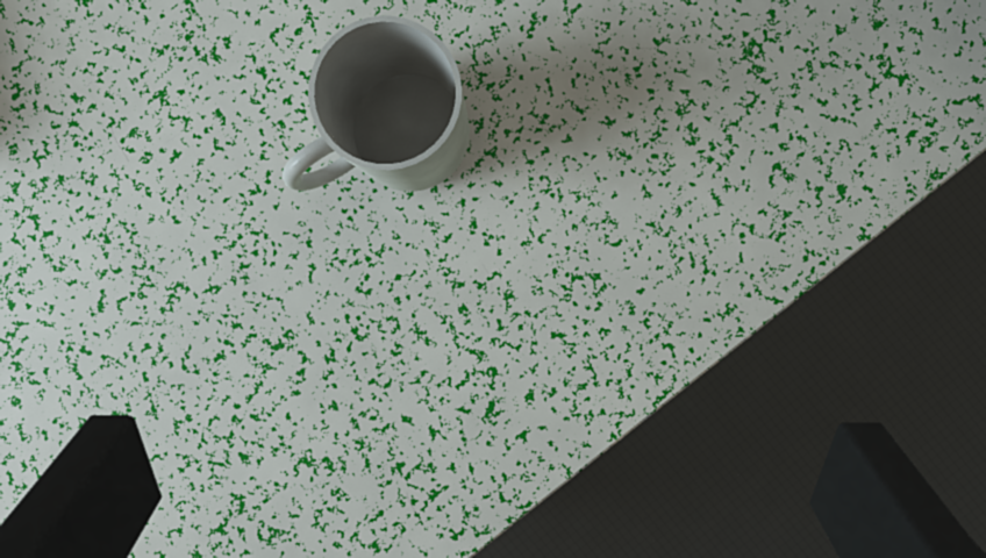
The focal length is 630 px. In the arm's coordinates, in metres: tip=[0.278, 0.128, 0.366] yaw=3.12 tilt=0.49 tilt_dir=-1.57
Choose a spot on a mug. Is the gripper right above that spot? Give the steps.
Mug: at (384, 108)
Going straight down, the gripper lands at: (494, 311)
Offset right in the picture ~ -0.073 m
Offset up in the picture ~ 0.131 m
Picture right, in the arm's axes = (cos(yaw), sin(yaw)) = (cos(3.12), sin(3.12)) = (-1.000, 0.022)
Picture up, in the arm's axes = (-sin(yaw), cos(yaw)) = (-0.022, -1.000)
Move = offset right * picture right + offset up * picture up = -0.073 * (-1.000, 0.022) + 0.131 * (-0.022, -1.000) = (0.070, -0.133) m
Goal = tip + move = (0.278, 0.128) + (0.070, -0.133) = (0.348, -0.005) m
Distance to move = sqrt(0.070**2 + (-0.133)**2) = 0.150 m
Lined up (within 0.02 m)? 0.150 >= 0.02, so no
